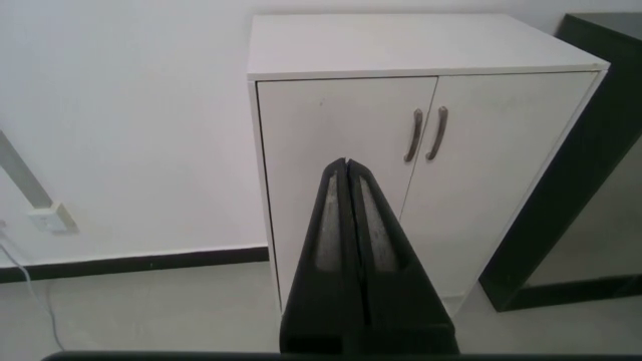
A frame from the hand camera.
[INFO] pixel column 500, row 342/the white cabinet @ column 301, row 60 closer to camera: The white cabinet @ column 301, row 60.
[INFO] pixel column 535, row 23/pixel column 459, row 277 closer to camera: Pixel column 535, row 23.
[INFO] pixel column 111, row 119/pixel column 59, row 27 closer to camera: Pixel column 59, row 27.
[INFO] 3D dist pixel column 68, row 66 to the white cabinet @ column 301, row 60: 49.1 cm.
